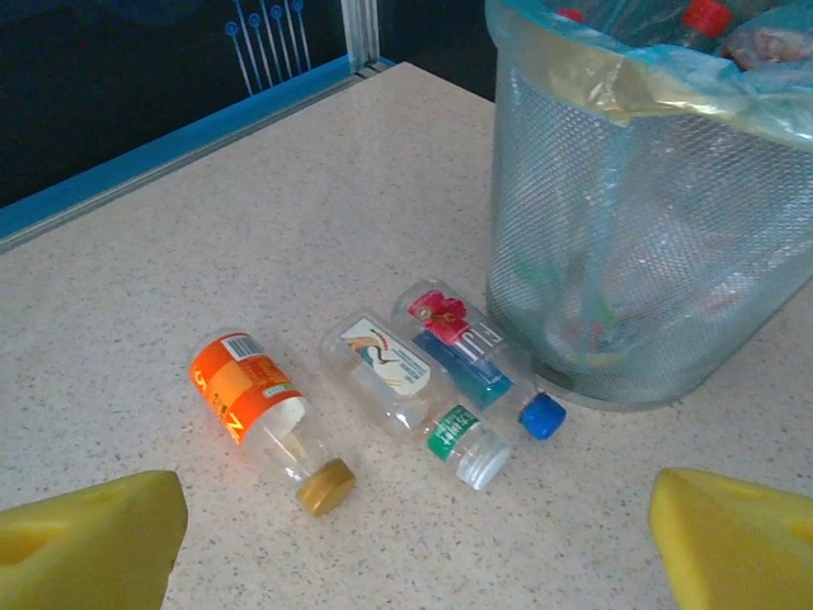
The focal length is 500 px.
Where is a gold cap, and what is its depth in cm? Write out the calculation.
Pixel: (332, 482)
Edges: (305, 507), (348, 469)
Size in pixels = √((348 − 305)² + (507 − 469)²) = 57 px
Real size ≈ 3.8 cm
Distance = focal length × real size / size in pixels = 500 × 3.8 / 57 = 33.3 cm
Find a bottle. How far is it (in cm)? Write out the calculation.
Pixel: (261, 407)
Edges: (202, 340), (339, 501)
Size in pixels = √((339 − 202)² + (501 − 340)²) = 211 px
Real size ≈ 15.7 cm
Distance = focal length × real size / size in pixels = 500 × 15.7 / 211 = 37.2 cm
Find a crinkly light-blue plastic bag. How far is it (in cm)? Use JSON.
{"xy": [607, 66], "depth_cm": 19.6}
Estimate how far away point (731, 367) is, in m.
0.429
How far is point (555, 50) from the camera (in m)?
0.210
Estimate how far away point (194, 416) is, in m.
0.412
